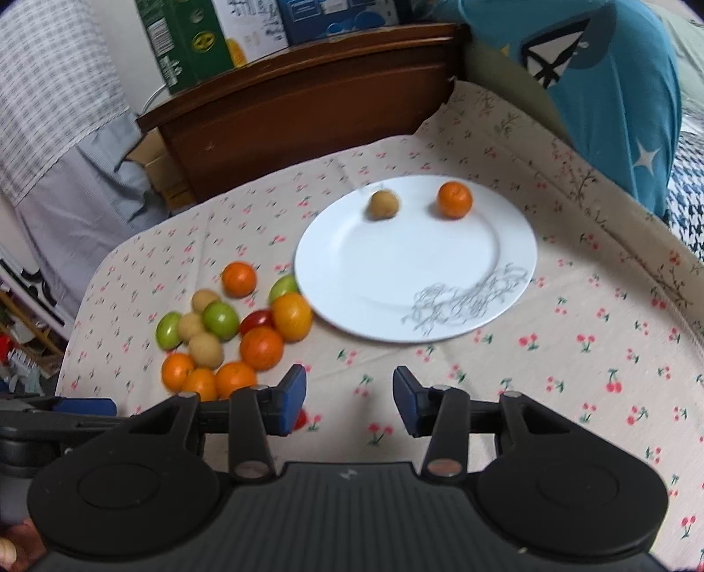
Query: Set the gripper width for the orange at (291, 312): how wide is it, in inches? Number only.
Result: 1.1
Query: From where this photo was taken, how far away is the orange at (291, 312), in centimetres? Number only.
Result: 23.0
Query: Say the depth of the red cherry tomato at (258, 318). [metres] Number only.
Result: 0.247
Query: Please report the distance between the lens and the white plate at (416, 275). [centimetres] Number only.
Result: 25.7
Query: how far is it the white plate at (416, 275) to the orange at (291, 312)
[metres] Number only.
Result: 0.102
